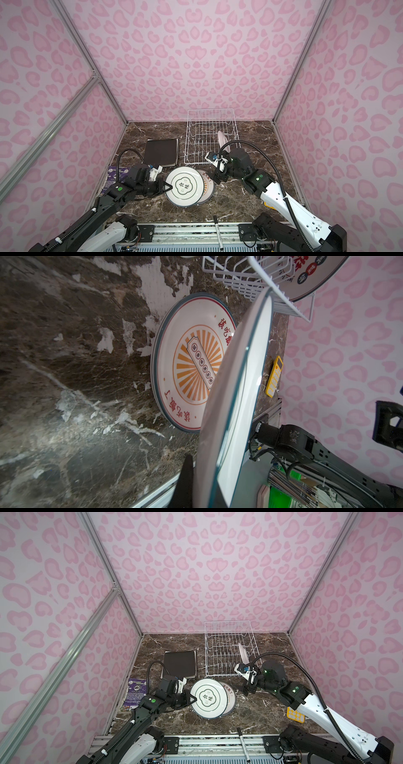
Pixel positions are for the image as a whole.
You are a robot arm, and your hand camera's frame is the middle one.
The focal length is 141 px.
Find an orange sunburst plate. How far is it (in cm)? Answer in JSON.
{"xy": [187, 365], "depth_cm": 21.8}
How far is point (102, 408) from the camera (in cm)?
15.4
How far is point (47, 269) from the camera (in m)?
0.11
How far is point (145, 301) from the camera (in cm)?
16.9
